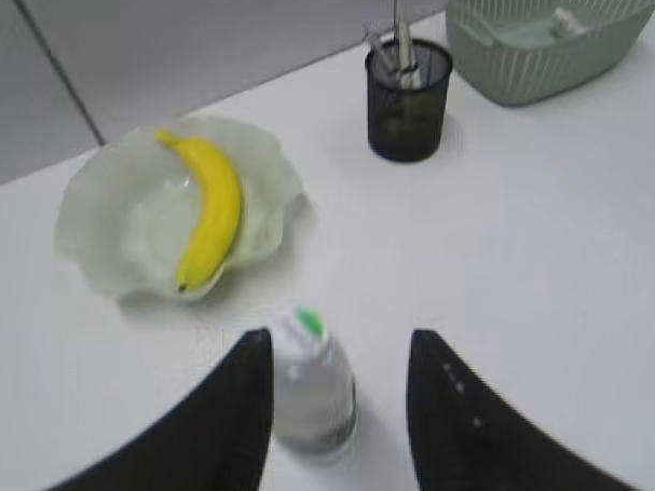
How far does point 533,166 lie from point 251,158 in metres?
0.281

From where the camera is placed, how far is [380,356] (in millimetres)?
430

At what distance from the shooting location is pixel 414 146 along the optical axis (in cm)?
52.6

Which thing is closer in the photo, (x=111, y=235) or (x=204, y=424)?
(x=204, y=424)

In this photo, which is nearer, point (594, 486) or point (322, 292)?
point (594, 486)

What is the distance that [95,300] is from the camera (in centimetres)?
47.6

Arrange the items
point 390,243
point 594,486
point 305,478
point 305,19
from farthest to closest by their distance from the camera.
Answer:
point 305,19
point 390,243
point 305,478
point 594,486

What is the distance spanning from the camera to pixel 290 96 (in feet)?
2.027

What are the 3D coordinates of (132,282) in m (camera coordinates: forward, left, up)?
(0.460, 0.168, -0.031)

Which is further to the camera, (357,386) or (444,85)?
(444,85)

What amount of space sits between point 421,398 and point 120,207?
46.8 centimetres

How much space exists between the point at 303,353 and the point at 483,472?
0.620ft

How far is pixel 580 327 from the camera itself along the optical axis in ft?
1.421

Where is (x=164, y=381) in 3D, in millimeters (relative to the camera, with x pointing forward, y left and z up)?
(430, 130, -108)

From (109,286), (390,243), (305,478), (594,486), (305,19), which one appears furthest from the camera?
(305,19)

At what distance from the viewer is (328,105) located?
1.986ft

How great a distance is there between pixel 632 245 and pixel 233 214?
1.172 feet

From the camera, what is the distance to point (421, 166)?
542mm

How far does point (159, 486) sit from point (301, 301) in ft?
1.307

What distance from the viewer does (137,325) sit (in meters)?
0.459

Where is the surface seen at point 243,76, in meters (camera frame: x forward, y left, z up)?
(0.620, 0.099, 0.200)

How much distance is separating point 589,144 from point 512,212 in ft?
0.414

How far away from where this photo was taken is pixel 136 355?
1.455 ft
